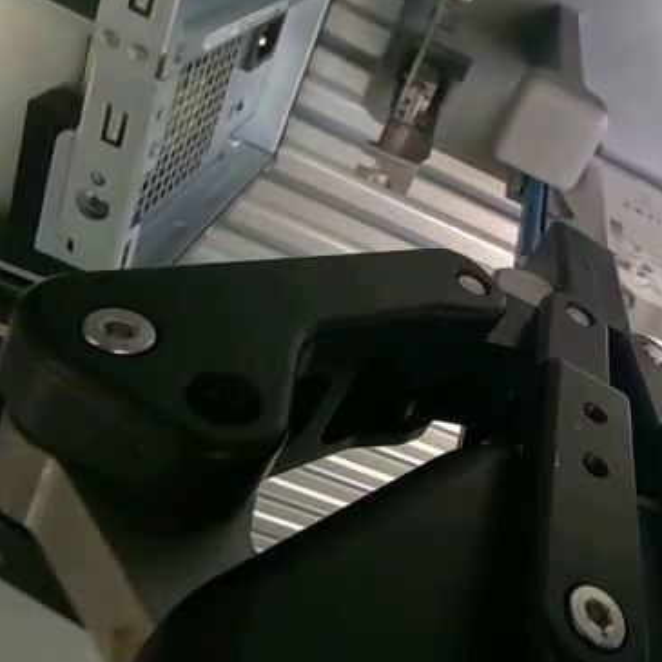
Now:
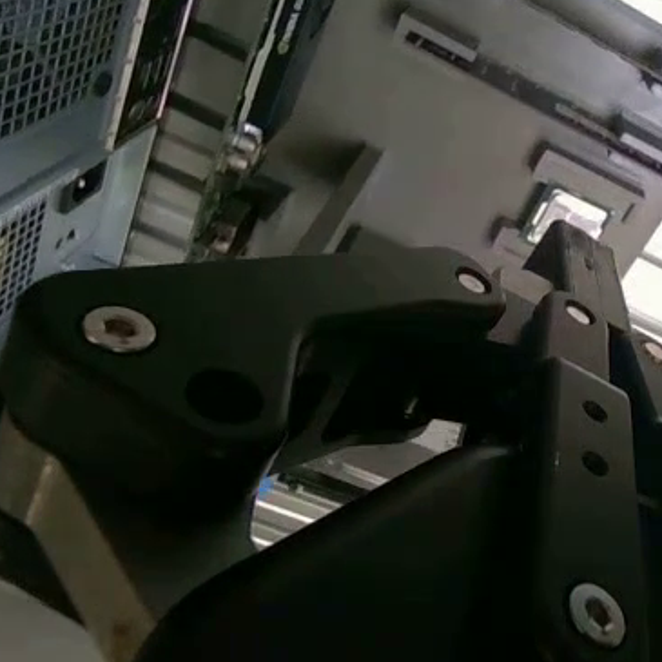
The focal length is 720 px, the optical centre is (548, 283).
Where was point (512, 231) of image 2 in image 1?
out of view
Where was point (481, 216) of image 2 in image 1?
out of view
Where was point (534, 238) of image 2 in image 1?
out of view
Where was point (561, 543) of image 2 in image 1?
on the gripper
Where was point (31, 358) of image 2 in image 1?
on the gripper
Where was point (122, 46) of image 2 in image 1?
out of view
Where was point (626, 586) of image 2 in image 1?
on the gripper
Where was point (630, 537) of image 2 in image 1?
on the gripper
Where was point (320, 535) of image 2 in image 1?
on the gripper
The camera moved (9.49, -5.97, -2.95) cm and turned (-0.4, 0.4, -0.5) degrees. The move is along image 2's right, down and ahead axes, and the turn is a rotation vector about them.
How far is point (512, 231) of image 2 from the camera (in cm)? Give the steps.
In image 1: out of view, so can't triangulate
Depth by eye: about 37.0 cm
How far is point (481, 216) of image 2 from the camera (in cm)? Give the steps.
In image 1: out of view, so can't triangulate
Depth by eye: about 37.5 cm
